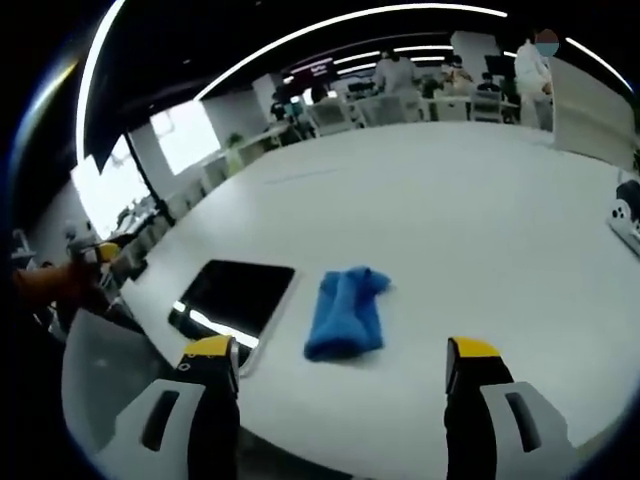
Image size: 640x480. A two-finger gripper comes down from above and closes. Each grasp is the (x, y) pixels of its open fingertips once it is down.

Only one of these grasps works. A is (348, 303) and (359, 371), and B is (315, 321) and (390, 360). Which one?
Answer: B

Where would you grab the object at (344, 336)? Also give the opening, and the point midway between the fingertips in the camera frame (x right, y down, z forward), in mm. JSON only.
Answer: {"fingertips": [[324, 315], [390, 309]], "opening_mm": 68, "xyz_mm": [25, 68, 201]}

